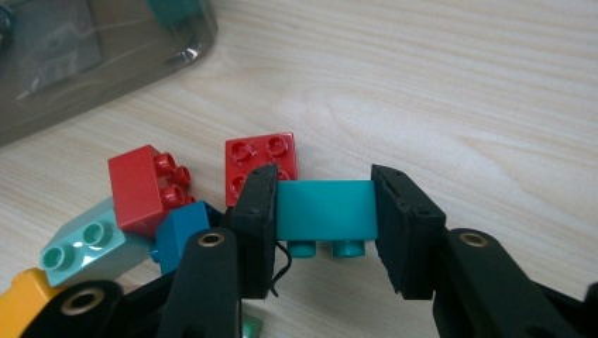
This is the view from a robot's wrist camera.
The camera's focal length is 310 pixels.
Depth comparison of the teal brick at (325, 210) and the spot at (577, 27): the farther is the spot at (577, 27).
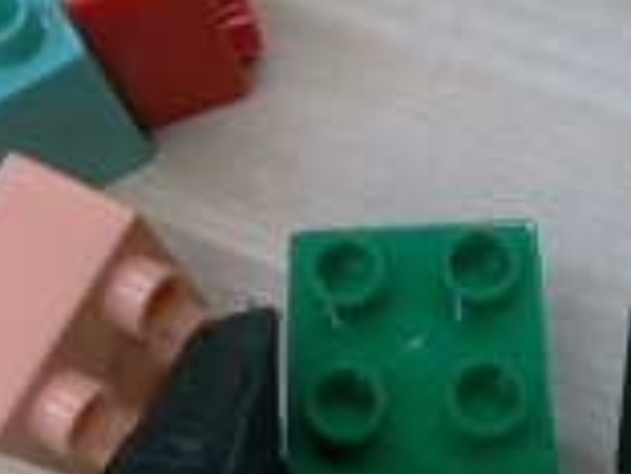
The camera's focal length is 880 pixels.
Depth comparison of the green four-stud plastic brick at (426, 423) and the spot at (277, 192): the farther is the spot at (277, 192).
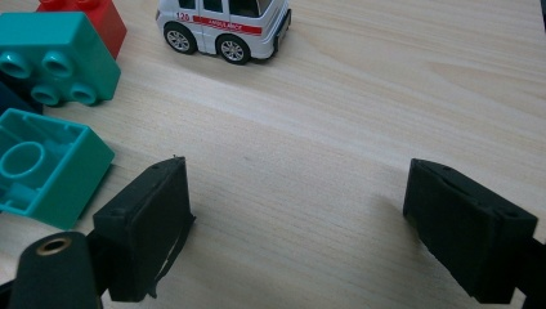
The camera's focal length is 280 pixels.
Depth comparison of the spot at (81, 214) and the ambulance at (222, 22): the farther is the ambulance at (222, 22).
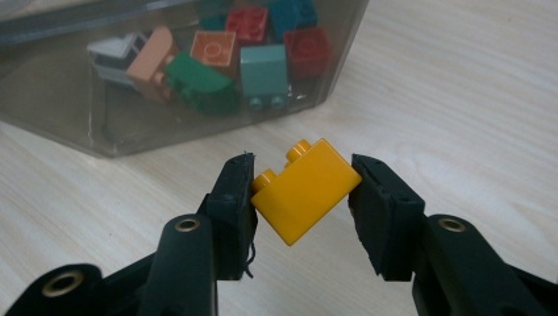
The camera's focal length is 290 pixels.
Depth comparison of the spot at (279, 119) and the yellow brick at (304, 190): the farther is the spot at (279, 119).
